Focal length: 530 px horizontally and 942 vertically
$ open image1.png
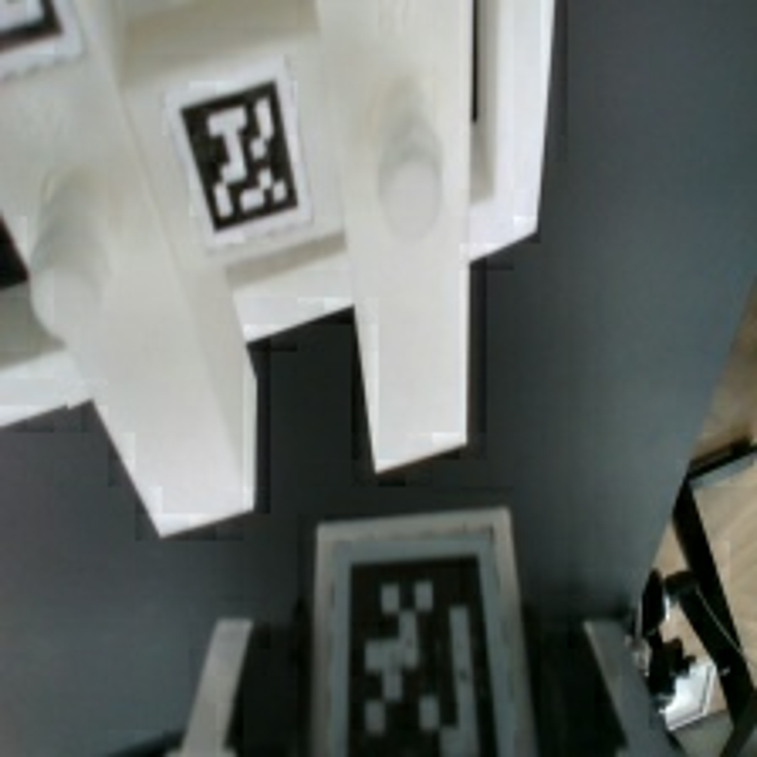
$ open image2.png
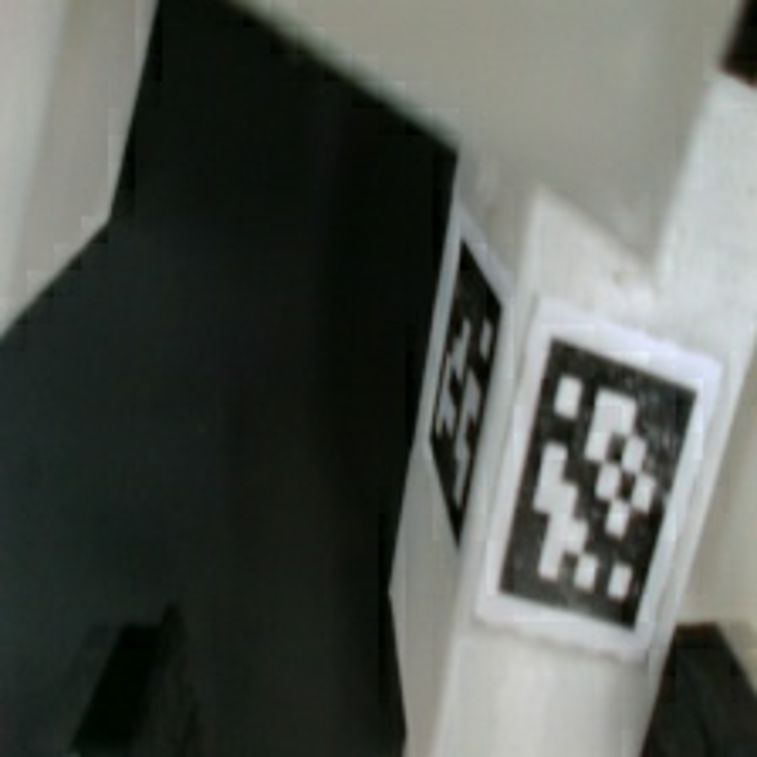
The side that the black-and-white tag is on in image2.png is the right.
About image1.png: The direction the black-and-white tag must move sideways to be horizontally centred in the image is right.
